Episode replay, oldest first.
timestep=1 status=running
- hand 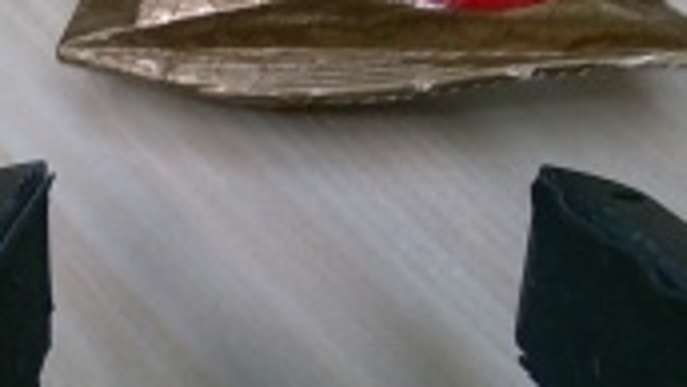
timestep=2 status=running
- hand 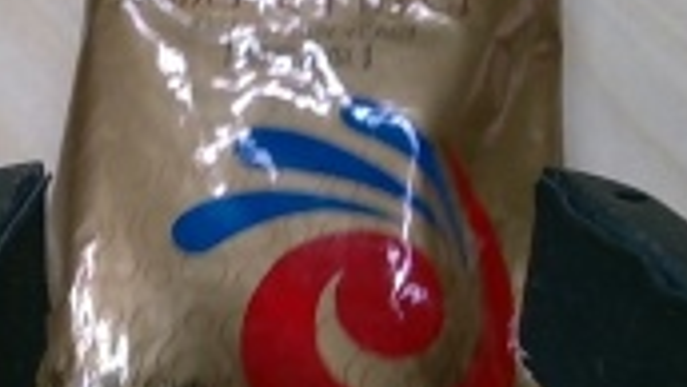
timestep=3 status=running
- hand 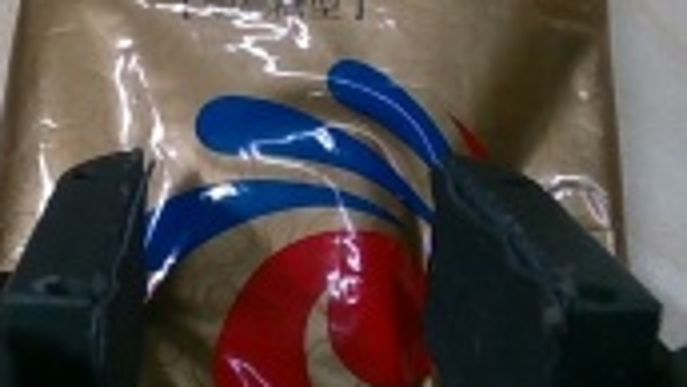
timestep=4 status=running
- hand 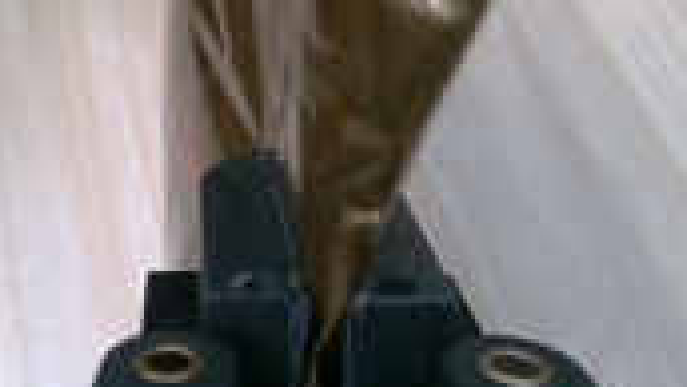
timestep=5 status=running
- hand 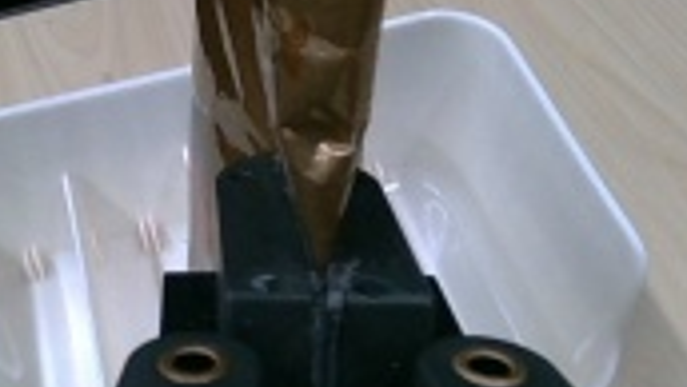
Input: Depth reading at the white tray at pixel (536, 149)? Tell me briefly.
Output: Maybe 31.5 centimeters.
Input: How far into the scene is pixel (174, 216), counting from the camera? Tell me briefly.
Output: 36.2 centimeters.
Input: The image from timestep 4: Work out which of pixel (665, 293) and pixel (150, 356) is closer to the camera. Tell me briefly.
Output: Looks like pixel (150, 356).
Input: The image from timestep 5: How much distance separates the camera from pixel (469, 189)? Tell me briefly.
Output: The depth is 36.9 centimeters.
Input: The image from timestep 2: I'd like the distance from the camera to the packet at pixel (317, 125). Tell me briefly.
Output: That's 14.2 centimeters.
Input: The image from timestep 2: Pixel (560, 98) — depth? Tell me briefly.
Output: 16.3 centimeters, roughly.
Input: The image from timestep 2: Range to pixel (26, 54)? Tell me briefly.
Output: Pixel (26, 54) sits about 17.0 centimeters away.
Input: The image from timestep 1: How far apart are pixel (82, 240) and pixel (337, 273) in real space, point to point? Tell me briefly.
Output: I get 4.0 centimeters.
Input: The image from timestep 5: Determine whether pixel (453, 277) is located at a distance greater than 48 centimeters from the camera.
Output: no
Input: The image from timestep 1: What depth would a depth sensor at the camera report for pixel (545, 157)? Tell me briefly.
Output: About 14.2 centimeters from the camera.
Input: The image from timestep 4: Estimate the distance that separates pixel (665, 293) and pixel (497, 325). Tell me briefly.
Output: They're about 4.3 centimeters apart.
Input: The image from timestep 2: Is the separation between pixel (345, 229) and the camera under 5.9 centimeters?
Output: no
